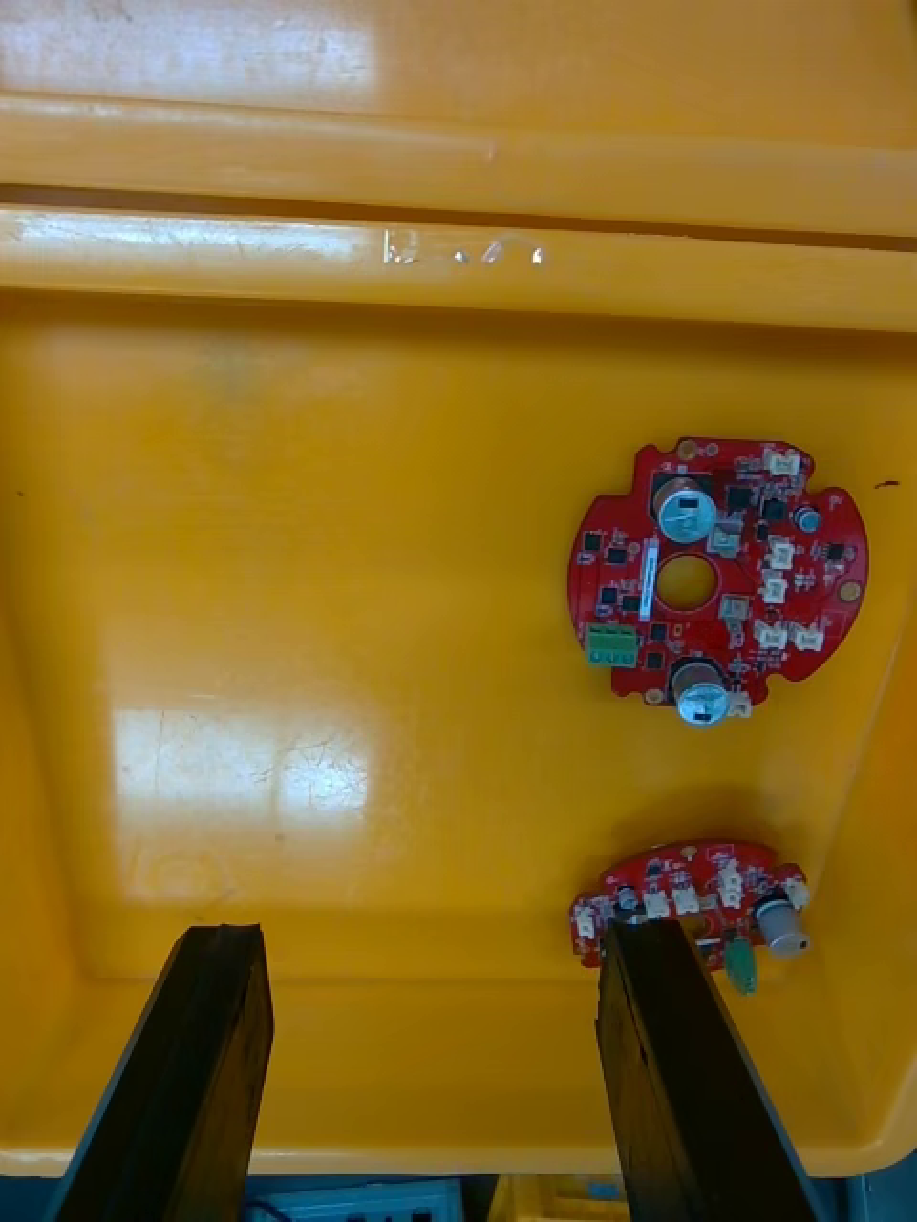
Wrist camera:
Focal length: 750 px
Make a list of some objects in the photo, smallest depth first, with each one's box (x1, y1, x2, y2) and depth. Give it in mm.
yellow plastic bin: [0, 0, 917, 1174]; 212 mm
red circuit board: [567, 437, 867, 716]; 229 mm
red circuit board: [569, 840, 808, 970]; 279 mm

